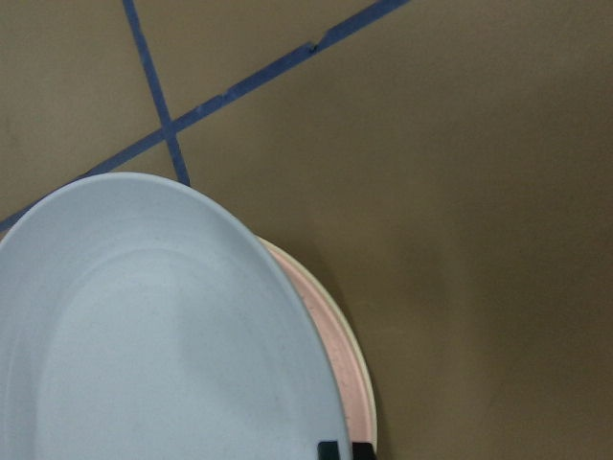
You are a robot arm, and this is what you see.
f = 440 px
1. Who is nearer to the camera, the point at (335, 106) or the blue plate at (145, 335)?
blue plate at (145, 335)
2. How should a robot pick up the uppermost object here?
It should grip the rim gently and lift slowly, so that it doesn't chip or drag what lies beneath it.
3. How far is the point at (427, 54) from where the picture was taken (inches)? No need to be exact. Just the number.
10
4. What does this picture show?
A pale, bluish-white plate overlaps a pink plate with a cream rim on a tan tiled surface with dark blue lines.
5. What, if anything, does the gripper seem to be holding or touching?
The dark tips at the bottom edge seem to be at the rim of the pale white plate.
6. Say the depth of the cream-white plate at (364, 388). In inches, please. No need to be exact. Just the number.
10
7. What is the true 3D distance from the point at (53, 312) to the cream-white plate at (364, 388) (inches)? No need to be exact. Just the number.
7
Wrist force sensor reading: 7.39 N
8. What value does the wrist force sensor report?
7.39 N
